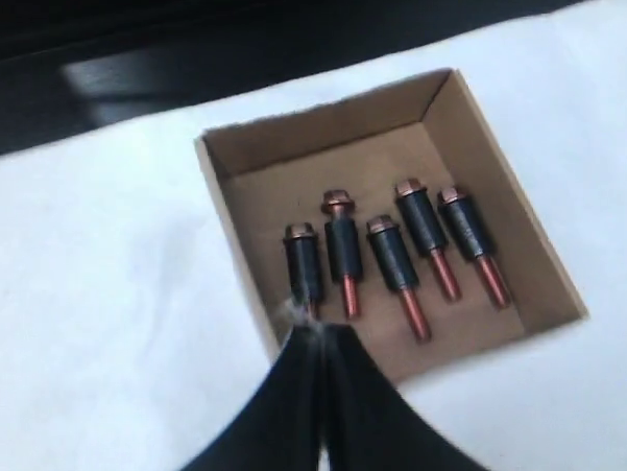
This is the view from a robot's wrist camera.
### How far off is pixel (526, 57) from whoever took this picture? (in millimeters)
317

### How far off is pixel (195, 195) from whoever took this picture? (in millimeters)
274

### How far off is pixel (129, 258) from whoever took this picture? (in millimeters)
262

### How far off is pixel (155, 205) from whoever took this picture? (in millimeters)
270

### How far off is pixel (607, 38) from whoever took this picture? (in millimeters)
327

### How far off is pixel (387, 397) from whoever took this picture? (in millimeters)
84

### the depth at pixel (218, 342)? (in millimeters)
257

### what's the real distance pixel (387, 397) to pixel (129, 258)
(in millimeters)
207

